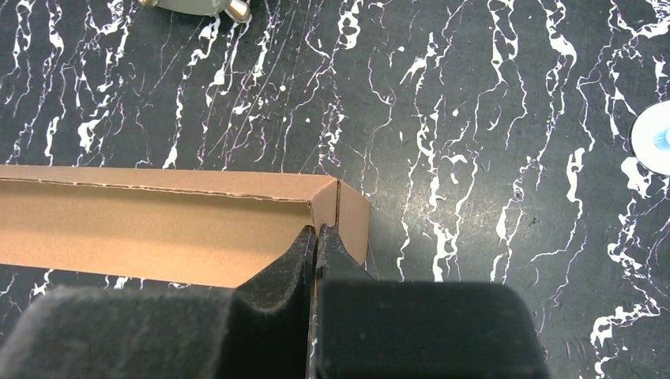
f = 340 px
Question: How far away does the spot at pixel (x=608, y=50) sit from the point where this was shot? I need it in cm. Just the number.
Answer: 32.9

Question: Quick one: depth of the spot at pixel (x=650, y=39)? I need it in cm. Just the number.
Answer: 32.4

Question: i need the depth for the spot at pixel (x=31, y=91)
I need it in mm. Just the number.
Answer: 446

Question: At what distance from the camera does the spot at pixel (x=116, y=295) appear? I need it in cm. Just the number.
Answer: 3.2

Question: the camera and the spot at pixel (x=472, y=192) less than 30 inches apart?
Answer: Yes.

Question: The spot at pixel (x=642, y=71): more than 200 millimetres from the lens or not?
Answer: Yes.

